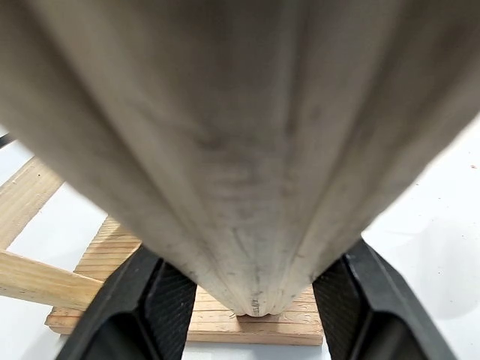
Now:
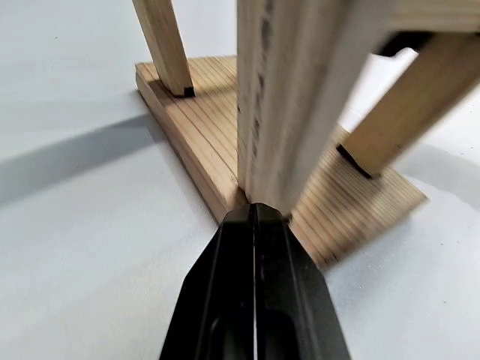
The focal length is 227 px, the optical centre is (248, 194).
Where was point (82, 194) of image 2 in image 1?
out of view
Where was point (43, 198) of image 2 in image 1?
out of view
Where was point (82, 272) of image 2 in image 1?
out of view
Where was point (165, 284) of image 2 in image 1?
out of view
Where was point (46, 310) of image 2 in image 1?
out of view
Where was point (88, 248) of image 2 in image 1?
out of view
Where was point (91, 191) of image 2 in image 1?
out of view
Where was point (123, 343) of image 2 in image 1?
out of view
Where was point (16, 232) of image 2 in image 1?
out of view
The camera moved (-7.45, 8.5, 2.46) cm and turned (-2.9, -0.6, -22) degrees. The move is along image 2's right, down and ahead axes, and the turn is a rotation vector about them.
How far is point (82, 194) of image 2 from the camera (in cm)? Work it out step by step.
In image 1: out of view, so can't triangulate
Estimated depth ≈ 14.5 cm
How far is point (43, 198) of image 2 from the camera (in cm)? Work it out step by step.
In image 1: out of view, so can't triangulate
Estimated depth ≈ 13.9 cm
